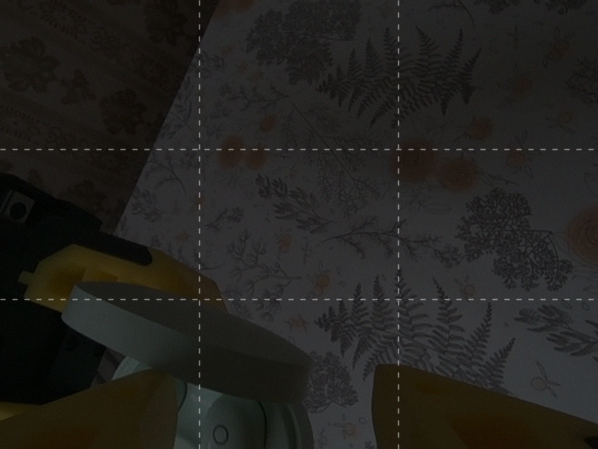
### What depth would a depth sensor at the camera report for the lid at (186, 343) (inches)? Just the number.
3.5

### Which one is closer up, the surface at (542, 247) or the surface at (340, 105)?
surface at (542, 247)

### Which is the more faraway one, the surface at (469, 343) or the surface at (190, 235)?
surface at (190, 235)

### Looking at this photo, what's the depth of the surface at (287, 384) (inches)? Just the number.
4.0

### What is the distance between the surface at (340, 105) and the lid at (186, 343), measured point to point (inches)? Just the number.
16.0

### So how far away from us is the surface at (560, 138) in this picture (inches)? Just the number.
13.8

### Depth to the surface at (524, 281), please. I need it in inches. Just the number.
13.5

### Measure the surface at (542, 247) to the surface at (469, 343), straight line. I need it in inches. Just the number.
3.3

